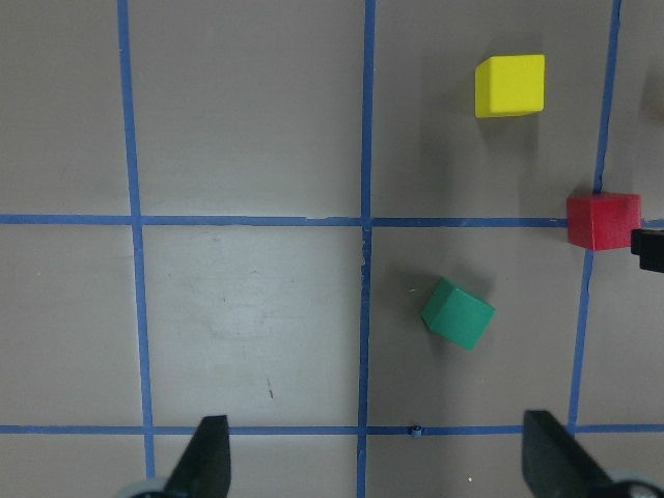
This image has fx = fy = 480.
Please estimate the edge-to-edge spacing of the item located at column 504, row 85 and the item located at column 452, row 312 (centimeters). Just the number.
16
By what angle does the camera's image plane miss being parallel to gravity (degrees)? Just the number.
80
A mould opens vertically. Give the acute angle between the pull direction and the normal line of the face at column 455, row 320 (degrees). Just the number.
1
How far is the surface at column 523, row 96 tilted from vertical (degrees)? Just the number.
89
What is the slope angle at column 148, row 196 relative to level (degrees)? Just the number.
0
